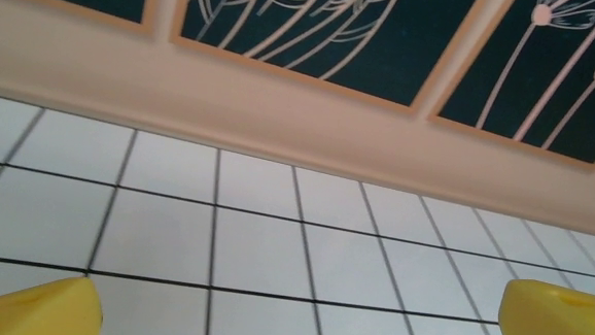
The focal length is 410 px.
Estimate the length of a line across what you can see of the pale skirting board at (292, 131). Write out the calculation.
Actual size ≈ 10.9 cm
Opposite edges: (285, 160), (304, 84)
Size in pixels = √((304 − 285)² + (160 − 84)²) = 78 px
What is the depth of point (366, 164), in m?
0.601
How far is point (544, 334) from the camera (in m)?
0.074
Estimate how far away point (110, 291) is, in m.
0.319
